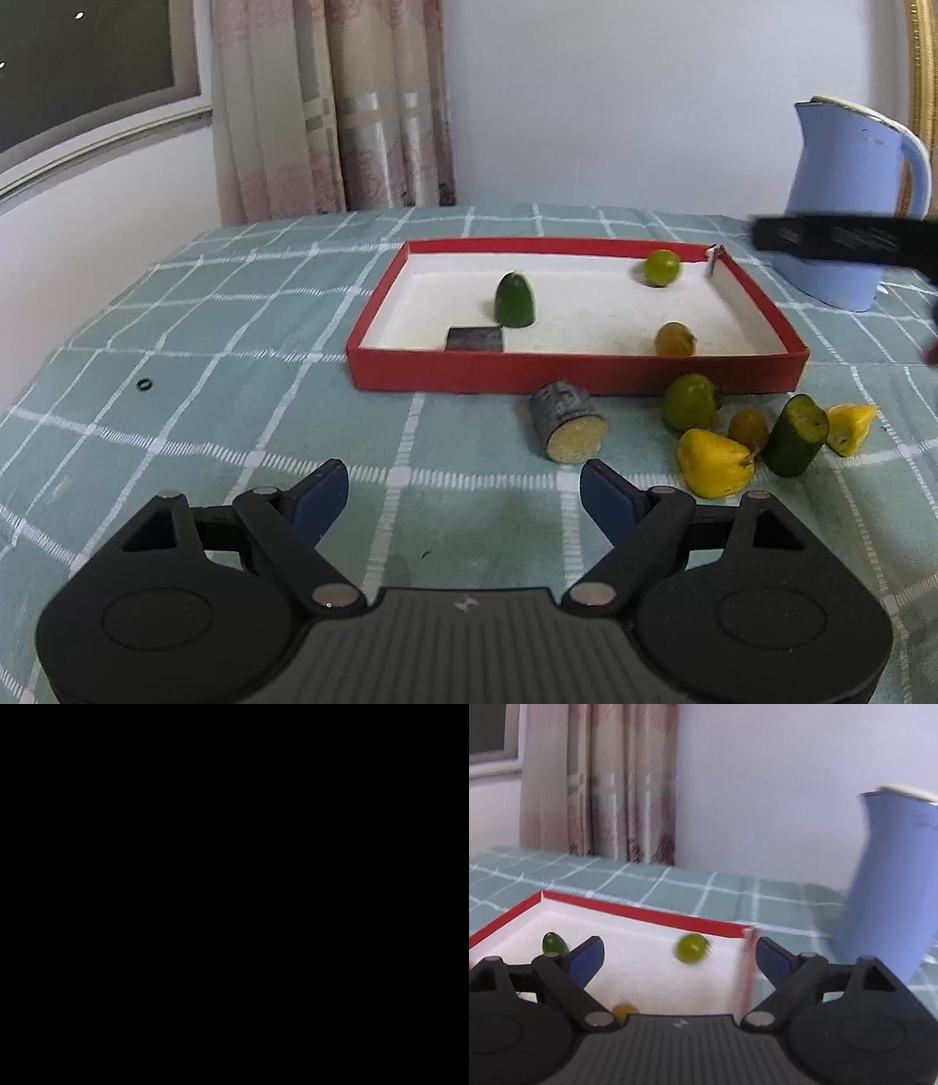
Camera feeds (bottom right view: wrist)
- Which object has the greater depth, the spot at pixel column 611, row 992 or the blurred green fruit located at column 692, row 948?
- The blurred green fruit located at column 692, row 948
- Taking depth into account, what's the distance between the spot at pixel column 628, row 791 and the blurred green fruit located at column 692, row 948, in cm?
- About 83.0 cm
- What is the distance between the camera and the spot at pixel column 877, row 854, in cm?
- About 27.2 cm
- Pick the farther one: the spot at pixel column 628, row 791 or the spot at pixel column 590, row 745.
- The spot at pixel column 628, row 791
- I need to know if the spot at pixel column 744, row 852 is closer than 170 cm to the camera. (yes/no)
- Yes
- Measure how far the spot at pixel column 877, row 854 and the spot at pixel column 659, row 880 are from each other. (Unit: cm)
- About 37.4 cm
